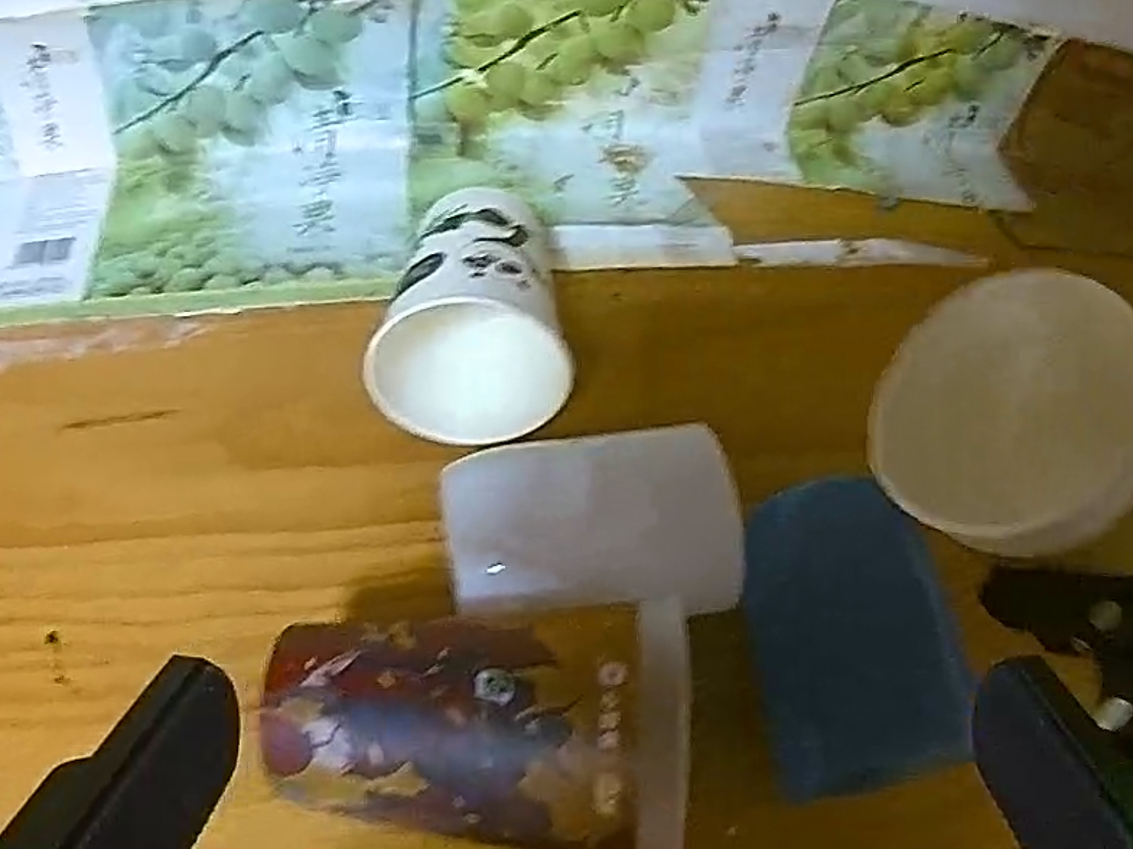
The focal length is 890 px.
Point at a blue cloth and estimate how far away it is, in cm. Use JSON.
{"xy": [863, 667], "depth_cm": 25.2}
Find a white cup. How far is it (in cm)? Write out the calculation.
Pixel: (622, 517)
Edge pixels: (446, 547), (740, 514)
Span in pixels = √((740 − 446)² + (547 − 514)²) = 296 px
True span ≈ 9.2 cm
Depth = focal length × true span / span in pixels = 890 × 9.2 / 296 = 27.7 cm
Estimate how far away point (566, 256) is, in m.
0.407
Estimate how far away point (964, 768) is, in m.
0.291
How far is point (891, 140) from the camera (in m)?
0.501
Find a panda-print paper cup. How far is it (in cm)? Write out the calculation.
Pixel: (469, 361)
Edge pixels: (397, 287), (570, 360)
Span in pixels = √((570 − 397)² + (360 − 287)²) = 188 px
True span ≈ 6.6 cm
Depth = focal length × true span / span in pixels = 890 × 6.6 / 188 = 31.2 cm
